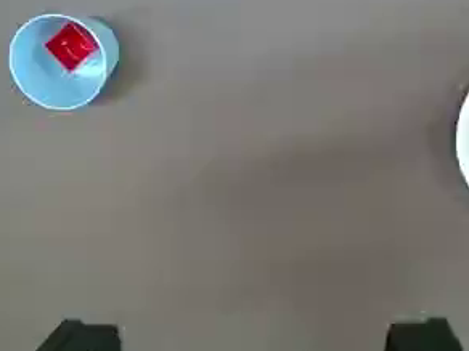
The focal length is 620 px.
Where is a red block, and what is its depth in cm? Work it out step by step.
Position in the image: (69, 48)
Edges: (57, 60), (87, 30)
Apparent size = sqrt((87 - 57)**2 + (60 - 30)**2) = 42 px
True size ~ 3.6 cm
Depth = focal length * true size / apparent size = 620 * 3.6 / 42 = 53.1 cm
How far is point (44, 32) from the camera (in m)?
0.502
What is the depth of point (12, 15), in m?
0.557
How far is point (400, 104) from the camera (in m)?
0.589
